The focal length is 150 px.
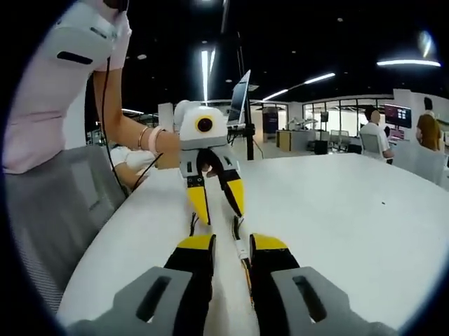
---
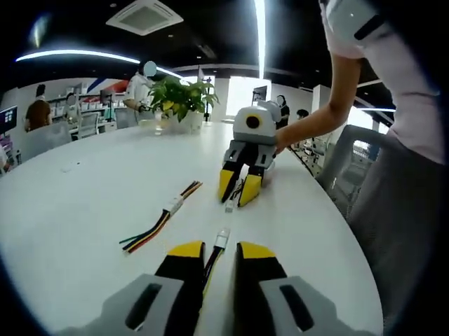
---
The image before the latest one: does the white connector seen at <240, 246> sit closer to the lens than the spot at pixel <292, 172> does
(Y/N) Y
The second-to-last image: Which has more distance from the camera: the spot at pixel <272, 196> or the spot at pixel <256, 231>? the spot at pixel <272, 196>
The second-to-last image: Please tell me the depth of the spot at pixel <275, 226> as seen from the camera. Its depth is about 21.2 centimetres.
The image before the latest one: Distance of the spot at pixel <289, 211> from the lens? I'd estimate 24.6 centimetres.
